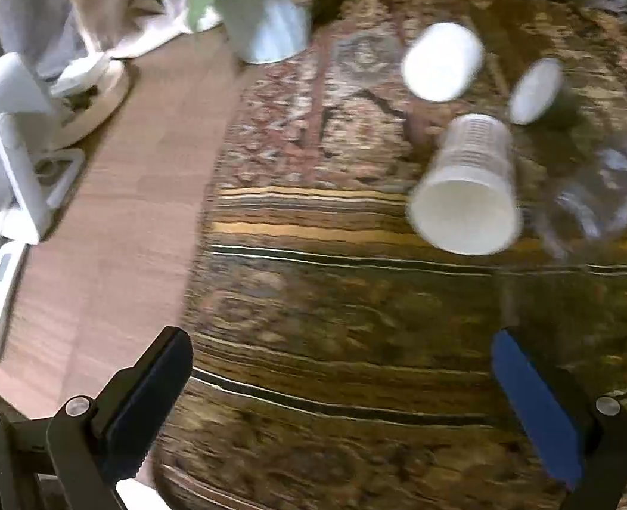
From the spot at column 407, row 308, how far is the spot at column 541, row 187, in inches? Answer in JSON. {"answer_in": 6.3}
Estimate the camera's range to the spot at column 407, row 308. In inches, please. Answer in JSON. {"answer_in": 9.4}
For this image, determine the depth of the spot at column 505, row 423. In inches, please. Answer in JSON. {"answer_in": 7.4}
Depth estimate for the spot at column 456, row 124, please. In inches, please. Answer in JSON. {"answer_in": 10.1}
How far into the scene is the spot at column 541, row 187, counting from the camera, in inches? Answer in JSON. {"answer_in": 10.3}
